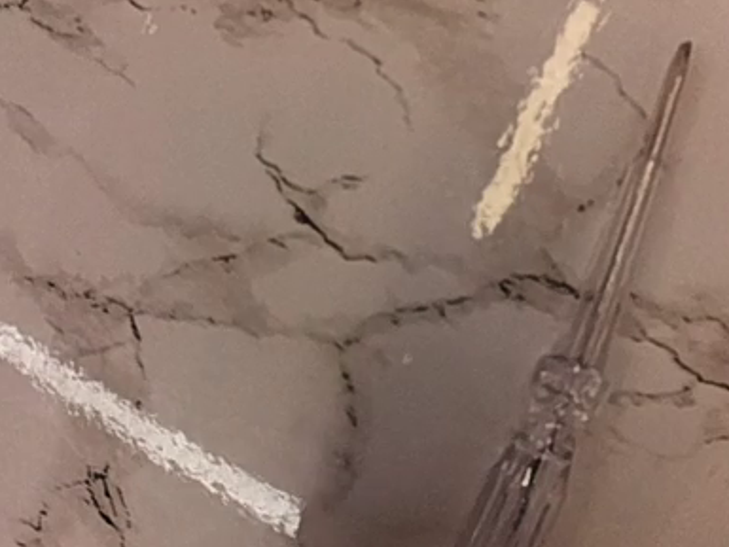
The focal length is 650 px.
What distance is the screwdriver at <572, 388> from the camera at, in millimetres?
105 mm
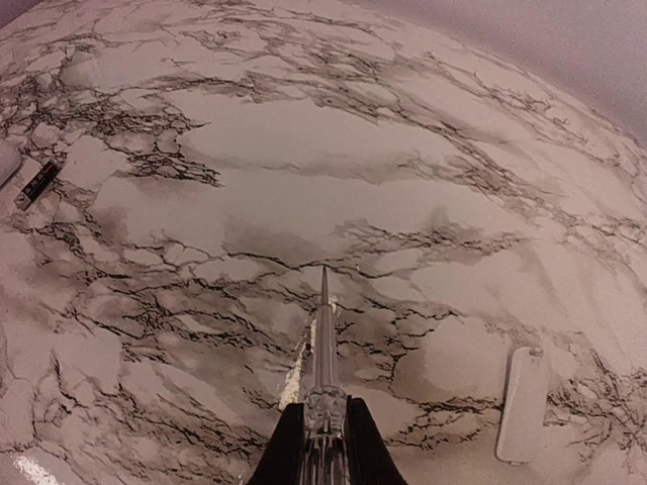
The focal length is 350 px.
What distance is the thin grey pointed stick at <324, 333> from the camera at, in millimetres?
113 mm
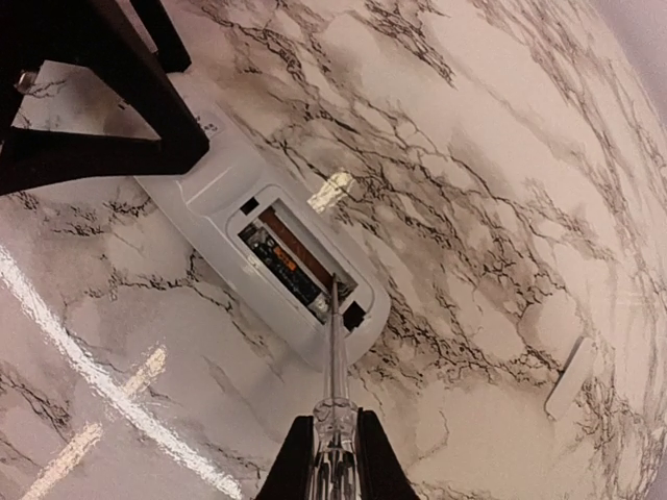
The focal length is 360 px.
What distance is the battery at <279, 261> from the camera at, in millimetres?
131 mm
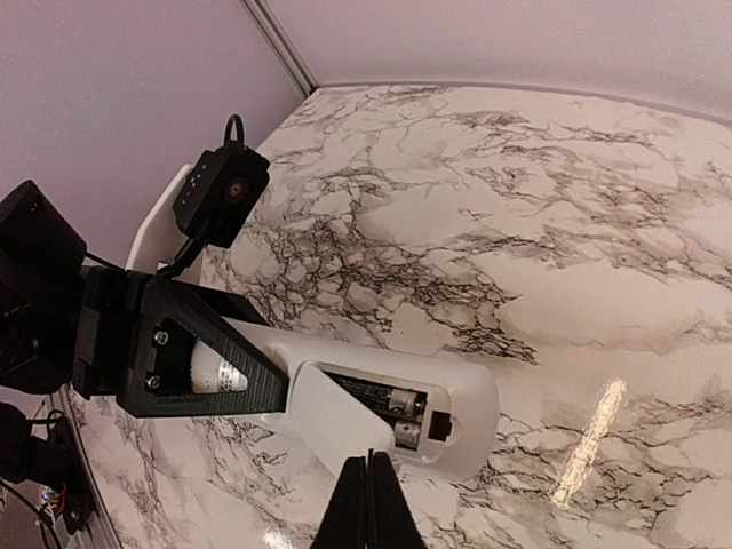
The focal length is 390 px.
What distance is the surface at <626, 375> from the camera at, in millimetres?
215 mm
